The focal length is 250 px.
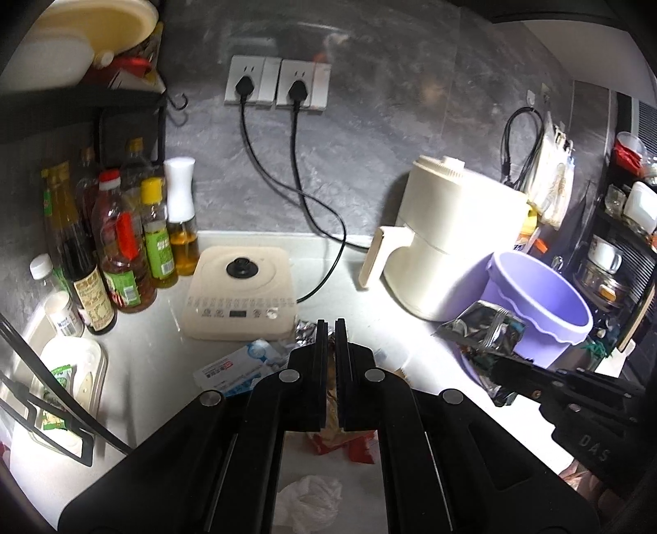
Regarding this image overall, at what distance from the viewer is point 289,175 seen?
0.451 m

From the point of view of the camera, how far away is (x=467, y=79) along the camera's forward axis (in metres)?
0.390

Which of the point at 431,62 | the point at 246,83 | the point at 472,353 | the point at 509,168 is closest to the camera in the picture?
the point at 472,353

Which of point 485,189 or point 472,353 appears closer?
point 472,353

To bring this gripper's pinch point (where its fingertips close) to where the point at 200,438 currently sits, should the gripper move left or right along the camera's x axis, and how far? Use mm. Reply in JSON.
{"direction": "left", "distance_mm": 34}

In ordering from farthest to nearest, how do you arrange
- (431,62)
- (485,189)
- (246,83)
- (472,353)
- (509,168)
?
(509,168) → (431,62) → (246,83) → (485,189) → (472,353)

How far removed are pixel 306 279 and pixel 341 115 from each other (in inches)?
12.44

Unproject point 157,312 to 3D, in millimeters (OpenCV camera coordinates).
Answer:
(-273, 78, 333)

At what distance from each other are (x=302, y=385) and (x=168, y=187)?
15.72 inches

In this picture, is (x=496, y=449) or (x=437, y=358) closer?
(x=496, y=449)

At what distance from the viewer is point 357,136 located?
0.435m

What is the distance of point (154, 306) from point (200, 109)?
1.132 feet

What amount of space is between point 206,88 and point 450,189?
433 millimetres

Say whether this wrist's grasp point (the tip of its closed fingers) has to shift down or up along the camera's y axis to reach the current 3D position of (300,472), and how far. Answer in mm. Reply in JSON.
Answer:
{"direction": "down", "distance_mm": 174}

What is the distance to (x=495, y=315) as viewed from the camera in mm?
146

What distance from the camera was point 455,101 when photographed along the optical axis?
16.50 inches

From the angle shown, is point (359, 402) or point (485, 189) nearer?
point (359, 402)

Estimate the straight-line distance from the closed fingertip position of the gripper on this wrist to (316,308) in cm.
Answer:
28.5

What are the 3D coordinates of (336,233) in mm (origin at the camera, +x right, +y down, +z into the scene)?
(17, -65, 540)

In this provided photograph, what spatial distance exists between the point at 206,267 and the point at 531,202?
824 mm

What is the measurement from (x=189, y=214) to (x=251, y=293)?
0.579ft

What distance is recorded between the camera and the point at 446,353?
360mm

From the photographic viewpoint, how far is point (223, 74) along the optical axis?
0.315 meters

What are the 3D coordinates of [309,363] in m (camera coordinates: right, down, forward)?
(-0.007, 0.037, 0.088)

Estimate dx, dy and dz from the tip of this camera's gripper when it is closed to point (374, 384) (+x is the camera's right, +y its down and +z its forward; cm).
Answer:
(1.5, 0.4, -5.7)

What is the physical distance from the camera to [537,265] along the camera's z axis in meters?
0.327

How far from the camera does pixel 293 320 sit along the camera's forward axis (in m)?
0.342
